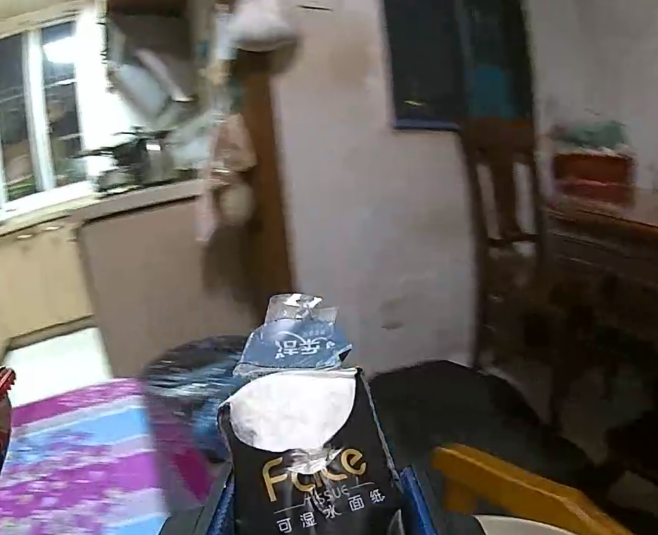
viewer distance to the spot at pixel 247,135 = 3.9 ft
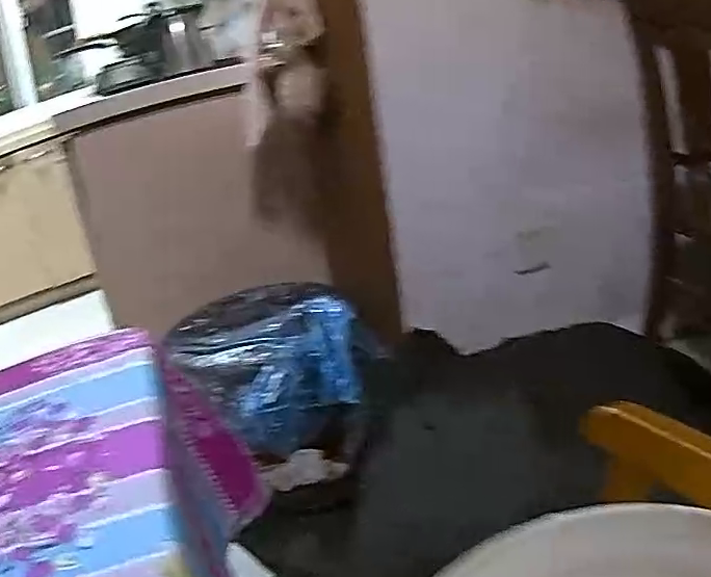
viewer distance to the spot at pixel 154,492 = 1.3 ft
